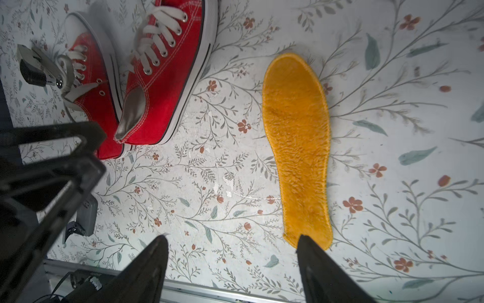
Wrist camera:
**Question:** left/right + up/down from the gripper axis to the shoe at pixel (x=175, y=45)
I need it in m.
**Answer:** 0.078 meters to the left and 0.100 meters up

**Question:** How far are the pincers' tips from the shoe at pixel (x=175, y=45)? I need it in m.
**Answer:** 0.225 meters

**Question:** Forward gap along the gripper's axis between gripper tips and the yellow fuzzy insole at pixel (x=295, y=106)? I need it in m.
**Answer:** 0.142 meters

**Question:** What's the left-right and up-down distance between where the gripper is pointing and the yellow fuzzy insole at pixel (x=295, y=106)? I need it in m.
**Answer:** 0.071 meters to the right and 0.039 meters up

